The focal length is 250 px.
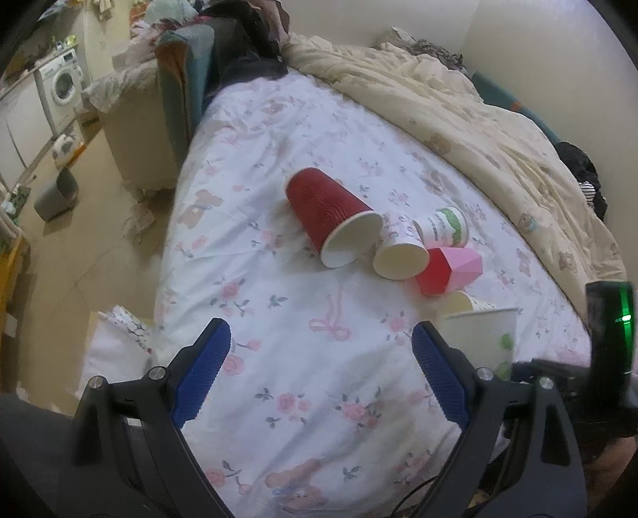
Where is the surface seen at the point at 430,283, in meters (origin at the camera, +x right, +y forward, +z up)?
(0.146, 0.302, -0.037)

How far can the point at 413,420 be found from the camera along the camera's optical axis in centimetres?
21.5

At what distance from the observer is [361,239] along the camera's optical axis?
292 millimetres

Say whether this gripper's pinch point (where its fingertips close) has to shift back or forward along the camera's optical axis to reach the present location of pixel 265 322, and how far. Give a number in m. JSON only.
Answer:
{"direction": "forward", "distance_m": 0.113}

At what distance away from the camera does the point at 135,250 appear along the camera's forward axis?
2.403 ft

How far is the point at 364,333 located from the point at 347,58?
875 millimetres

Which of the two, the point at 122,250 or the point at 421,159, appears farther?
the point at 122,250

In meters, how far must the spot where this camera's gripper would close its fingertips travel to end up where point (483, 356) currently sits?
0.14

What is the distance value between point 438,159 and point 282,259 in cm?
46.3

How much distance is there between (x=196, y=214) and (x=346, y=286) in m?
0.21

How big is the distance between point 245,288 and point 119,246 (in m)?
0.85

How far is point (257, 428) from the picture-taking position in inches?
6.86

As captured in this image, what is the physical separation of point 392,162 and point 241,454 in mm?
534

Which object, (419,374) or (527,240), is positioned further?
(527,240)

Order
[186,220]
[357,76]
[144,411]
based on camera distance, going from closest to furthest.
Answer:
[144,411] < [186,220] < [357,76]

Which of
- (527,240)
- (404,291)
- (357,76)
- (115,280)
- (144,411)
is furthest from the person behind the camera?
(115,280)

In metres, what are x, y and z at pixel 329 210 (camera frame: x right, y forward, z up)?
(0.010, 0.263, 0.049)

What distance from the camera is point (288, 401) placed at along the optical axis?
201 millimetres

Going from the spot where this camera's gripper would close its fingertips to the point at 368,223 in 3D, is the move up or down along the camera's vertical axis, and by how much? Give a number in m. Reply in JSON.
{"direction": "up", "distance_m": 0.072}

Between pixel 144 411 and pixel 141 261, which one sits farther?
pixel 141 261

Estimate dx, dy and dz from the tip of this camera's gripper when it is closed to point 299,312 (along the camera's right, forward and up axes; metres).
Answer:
(-0.023, 0.132, -0.027)

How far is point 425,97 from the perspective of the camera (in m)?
0.64

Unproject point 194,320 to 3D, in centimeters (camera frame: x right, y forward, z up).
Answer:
(-12.4, 21.2, -6.3)

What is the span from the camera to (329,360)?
24.0cm

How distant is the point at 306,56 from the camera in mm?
669

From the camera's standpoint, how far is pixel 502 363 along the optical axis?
146 mm

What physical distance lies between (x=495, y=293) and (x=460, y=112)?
689mm
